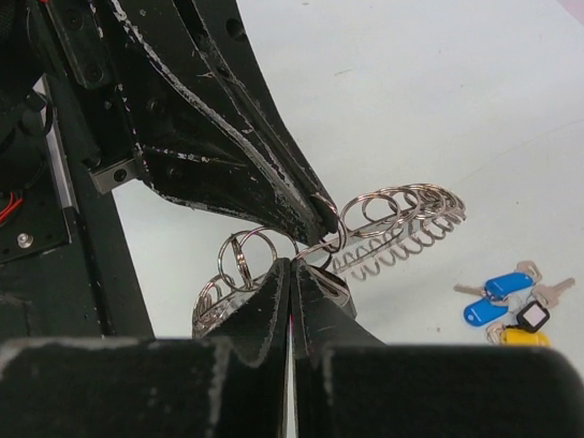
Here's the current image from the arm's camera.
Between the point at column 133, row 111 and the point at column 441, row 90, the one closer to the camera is the point at column 133, row 111.
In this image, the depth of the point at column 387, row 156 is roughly 48.7 centimeters.
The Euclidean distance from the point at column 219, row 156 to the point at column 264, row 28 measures 47.7 centimeters.
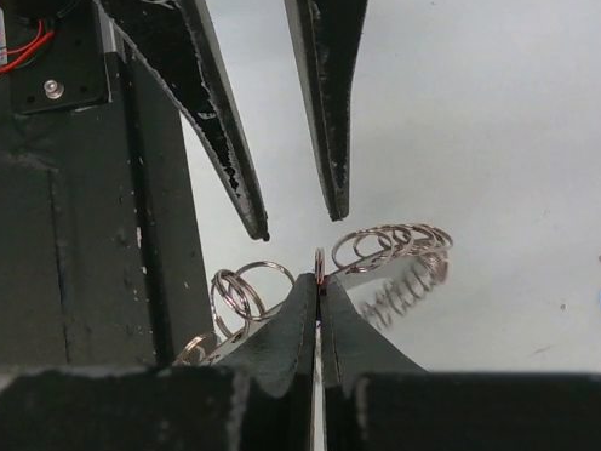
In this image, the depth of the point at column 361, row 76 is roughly 36.8 centimeters.
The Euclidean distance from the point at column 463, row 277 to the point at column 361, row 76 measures 17.1 centimeters.
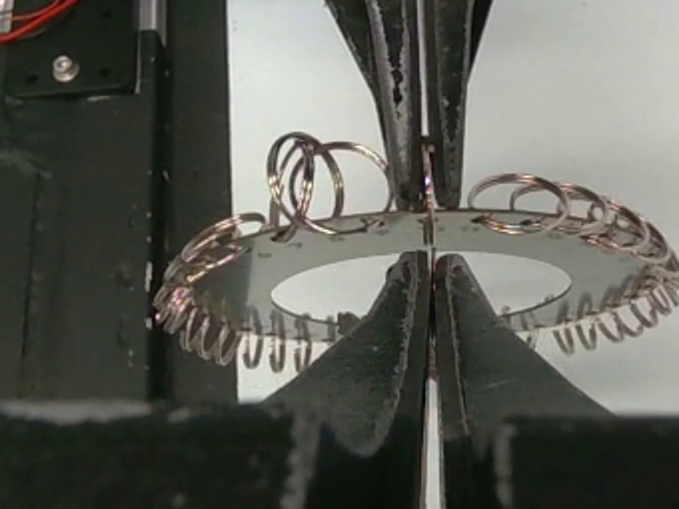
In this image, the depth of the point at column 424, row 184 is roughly 15.6 centimeters.
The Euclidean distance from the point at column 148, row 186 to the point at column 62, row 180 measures 4.5 centimeters.
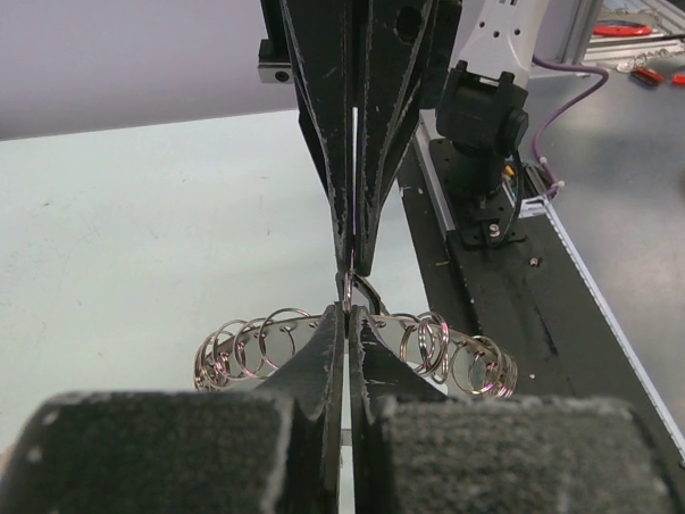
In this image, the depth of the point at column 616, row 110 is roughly 63.9 centimeters.
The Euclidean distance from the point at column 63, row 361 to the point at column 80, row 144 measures 39.1 centimeters.
